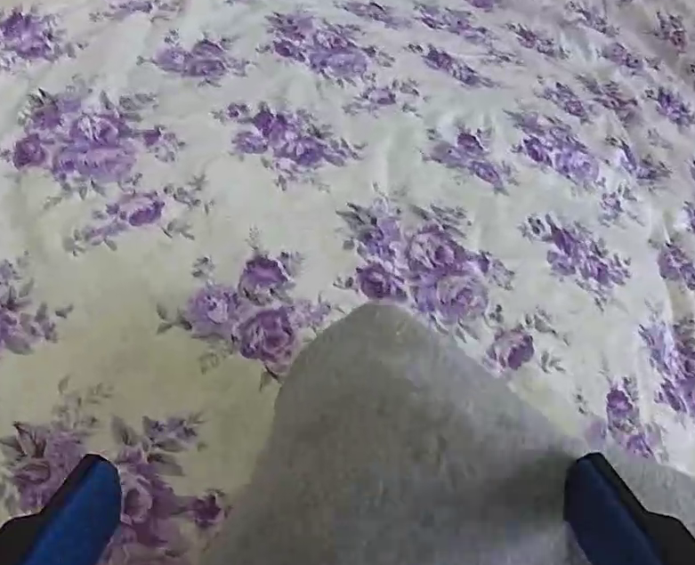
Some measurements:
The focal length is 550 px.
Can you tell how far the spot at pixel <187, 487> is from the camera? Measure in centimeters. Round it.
about 15 centimeters
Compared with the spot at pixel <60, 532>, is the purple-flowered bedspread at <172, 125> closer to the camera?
nope
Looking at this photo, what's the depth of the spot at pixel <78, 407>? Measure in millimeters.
about 156 millimeters
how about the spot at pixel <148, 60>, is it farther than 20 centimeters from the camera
yep
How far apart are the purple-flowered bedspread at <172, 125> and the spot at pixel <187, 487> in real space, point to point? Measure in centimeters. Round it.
about 17 centimeters
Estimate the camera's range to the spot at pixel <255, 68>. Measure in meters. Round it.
about 0.29 meters
